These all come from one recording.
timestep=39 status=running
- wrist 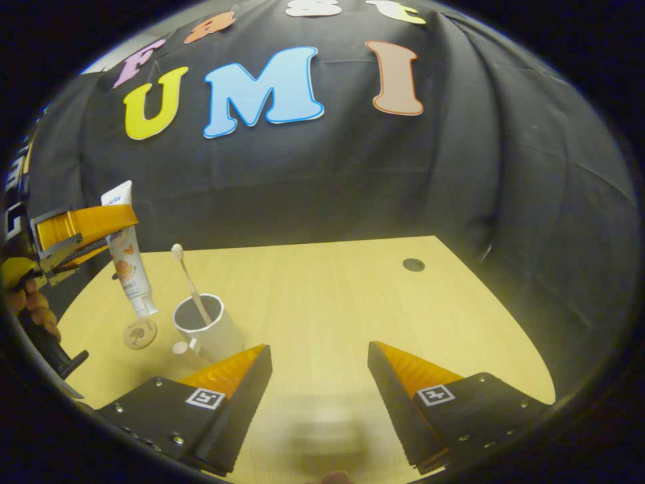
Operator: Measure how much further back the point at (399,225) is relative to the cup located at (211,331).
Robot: 39.3 cm
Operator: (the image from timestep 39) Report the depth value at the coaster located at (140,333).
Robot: 26.7 cm
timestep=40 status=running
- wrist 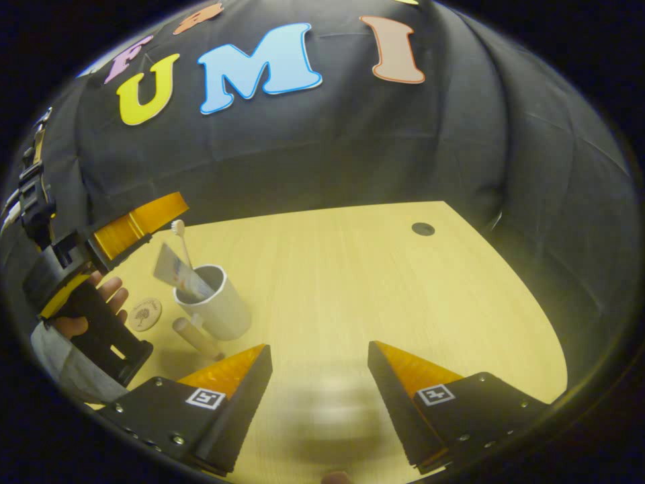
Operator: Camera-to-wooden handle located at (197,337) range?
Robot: 19.6 cm
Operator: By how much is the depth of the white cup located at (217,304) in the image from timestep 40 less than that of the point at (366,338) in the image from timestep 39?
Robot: 5.9 cm
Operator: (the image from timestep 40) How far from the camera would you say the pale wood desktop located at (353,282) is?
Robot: 34.3 cm
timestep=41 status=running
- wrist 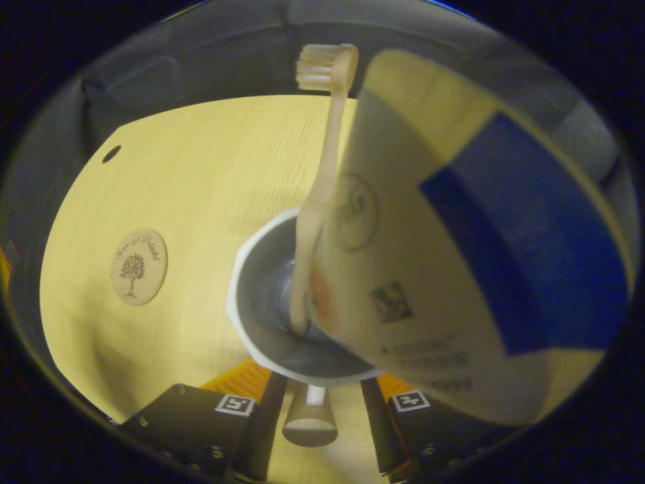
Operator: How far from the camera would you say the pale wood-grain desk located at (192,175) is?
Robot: 22.1 cm
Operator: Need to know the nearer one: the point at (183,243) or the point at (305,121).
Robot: the point at (183,243)
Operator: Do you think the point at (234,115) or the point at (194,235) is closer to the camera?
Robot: the point at (194,235)
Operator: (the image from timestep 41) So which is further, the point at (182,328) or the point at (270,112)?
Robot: the point at (270,112)
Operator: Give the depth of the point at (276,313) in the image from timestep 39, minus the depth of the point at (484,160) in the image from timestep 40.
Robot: -13.7 cm
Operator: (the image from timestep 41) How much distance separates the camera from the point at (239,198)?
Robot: 20.4 cm
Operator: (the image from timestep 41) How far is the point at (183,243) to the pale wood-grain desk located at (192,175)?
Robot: 10.3 cm
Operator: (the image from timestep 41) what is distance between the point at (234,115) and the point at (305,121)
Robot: 12.4 cm
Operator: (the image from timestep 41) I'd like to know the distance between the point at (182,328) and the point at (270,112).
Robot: 34.7 cm
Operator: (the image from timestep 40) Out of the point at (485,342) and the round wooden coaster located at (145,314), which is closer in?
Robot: the point at (485,342)
